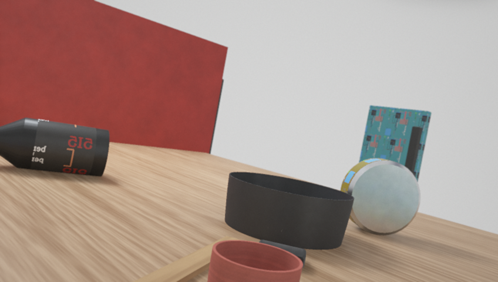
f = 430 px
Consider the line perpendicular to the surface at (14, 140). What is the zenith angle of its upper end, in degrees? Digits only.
81
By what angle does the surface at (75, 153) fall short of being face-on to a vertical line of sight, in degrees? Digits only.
88
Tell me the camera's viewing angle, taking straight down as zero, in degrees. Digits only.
88
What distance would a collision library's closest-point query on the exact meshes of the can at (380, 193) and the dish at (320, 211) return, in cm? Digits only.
2.8
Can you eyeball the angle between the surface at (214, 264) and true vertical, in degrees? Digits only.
1
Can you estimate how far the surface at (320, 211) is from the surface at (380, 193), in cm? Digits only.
14.0
